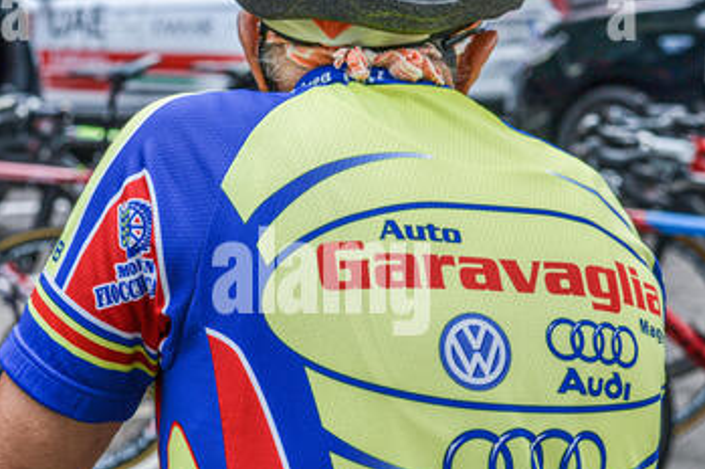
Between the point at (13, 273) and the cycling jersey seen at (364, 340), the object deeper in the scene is the point at (13, 273).
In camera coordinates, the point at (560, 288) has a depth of 1.3 meters.
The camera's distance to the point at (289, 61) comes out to 1.4 meters.
